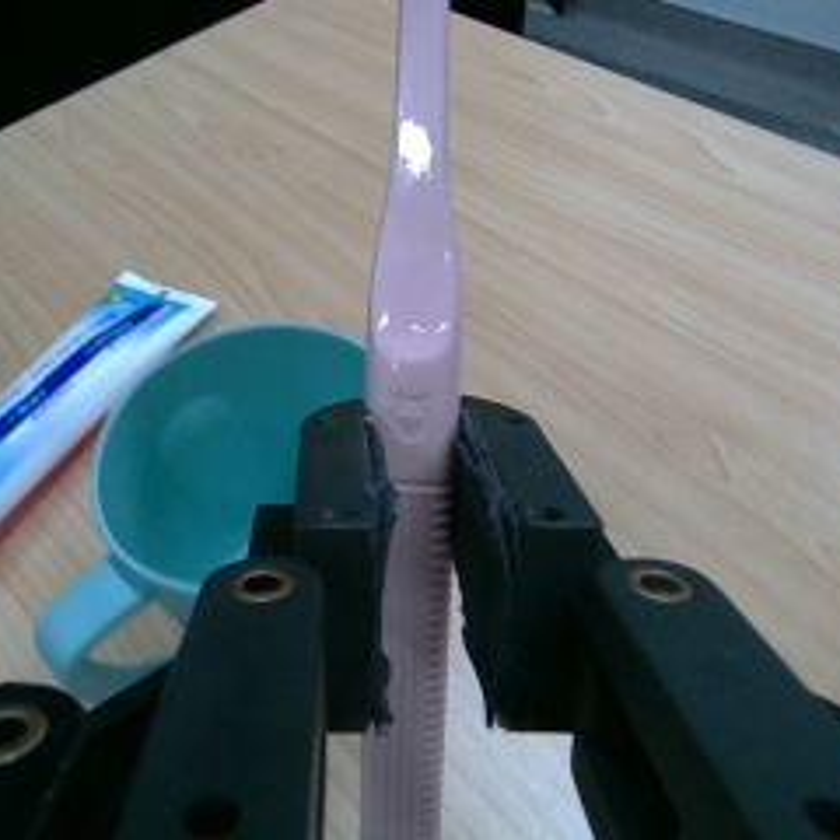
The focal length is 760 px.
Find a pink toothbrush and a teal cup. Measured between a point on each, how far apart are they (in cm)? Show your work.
Pink toothbrush: pixel (414, 271), depth ≈ 9.7 cm
Teal cup: pixel (201, 439), depth ≈ 24.2 cm
Gap in the image plane ≈ 6.0 cm
Depth gap = 24.2 − 9.7 = 14.5 cm
Distance = √(gap in the image plane² + depth gap²) = √(6.0² + 14.5²) = 15.7 cm
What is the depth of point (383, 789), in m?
0.110
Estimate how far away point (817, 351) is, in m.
0.324
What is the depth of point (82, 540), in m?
0.305
